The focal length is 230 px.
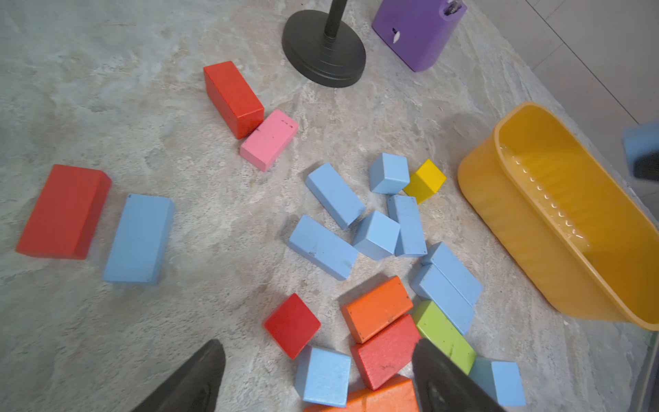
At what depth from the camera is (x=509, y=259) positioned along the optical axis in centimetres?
27.2

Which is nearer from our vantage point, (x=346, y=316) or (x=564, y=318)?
(x=346, y=316)

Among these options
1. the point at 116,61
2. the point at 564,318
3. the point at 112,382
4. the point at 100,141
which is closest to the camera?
the point at 112,382

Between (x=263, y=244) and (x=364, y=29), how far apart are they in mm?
338

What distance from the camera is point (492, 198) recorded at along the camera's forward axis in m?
0.25

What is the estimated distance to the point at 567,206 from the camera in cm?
31.4

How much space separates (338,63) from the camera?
0.28 metres

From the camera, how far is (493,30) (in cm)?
47.2

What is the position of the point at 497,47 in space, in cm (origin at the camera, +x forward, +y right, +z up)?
(44.9, 34.4, 30.3)

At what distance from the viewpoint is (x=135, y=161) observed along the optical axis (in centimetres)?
18.9

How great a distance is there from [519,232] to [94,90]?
0.42 m

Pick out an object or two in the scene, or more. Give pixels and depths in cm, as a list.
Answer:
- red cube (292, 325): 15.5 cm
- blue cube (323, 375): 15.2 cm
- red brick (64, 210): 15.2 cm

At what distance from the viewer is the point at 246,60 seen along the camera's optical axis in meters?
0.26

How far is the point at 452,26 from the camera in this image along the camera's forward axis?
31.0cm

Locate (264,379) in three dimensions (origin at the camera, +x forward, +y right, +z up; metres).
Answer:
(0.164, -0.040, -0.110)

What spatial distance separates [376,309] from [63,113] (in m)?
0.29

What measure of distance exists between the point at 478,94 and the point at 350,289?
37.6 centimetres
